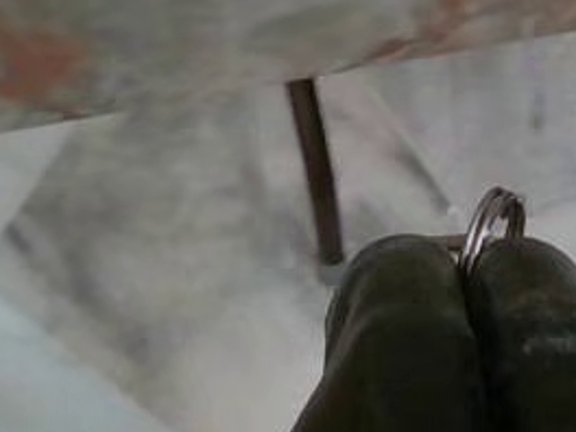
Quick one: depth of pixel 234,123 in millimeters? 798
Tell me if pixel 103,49 is nearer to the camera than 210 millimetres. No
Between pixel 103,49 and pixel 99,88, how far is it in millimeters? 36
At what distance from the camera does pixel 18,415 appear in millimeters? 713
